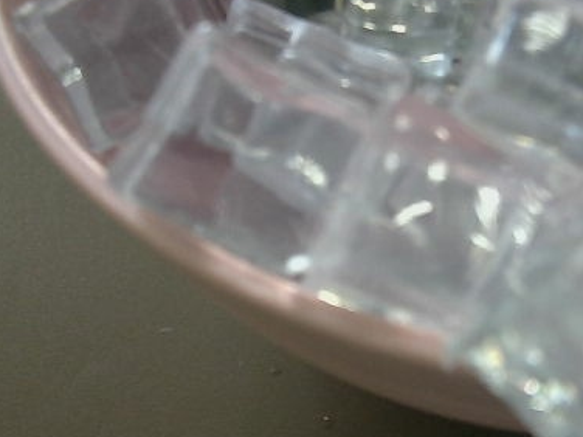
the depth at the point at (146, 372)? About 0.195 metres.
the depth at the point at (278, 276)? About 0.084 metres.
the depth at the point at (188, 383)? About 0.192 metres.
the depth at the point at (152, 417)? About 0.190 metres.
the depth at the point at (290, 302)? About 0.081 metres.
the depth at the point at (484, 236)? About 0.088 metres.
